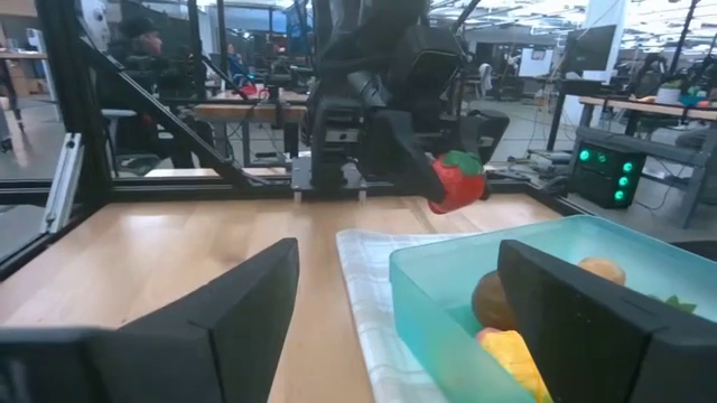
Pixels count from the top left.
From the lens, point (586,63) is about 11.6 feet away.
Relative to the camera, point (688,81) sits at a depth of 8.7 feet.
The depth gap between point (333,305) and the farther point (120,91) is 0.6 feet.
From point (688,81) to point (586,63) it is 3.3 feet.
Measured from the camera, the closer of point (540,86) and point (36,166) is point (36,166).
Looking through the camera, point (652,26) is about 10.9 feet away.
